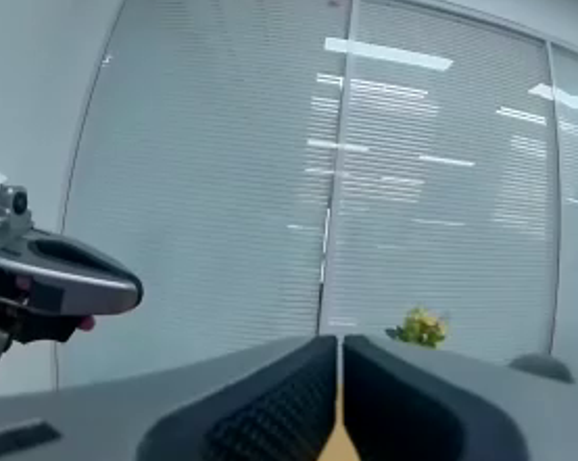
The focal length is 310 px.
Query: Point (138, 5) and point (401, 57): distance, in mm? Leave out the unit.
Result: 1253
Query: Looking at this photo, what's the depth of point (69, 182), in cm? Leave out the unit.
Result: 120.0
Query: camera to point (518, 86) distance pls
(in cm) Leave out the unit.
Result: 117.8
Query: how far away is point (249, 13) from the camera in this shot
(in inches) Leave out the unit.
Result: 47.0
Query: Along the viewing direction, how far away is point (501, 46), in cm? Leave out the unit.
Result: 118.1
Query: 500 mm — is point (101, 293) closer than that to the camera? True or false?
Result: true
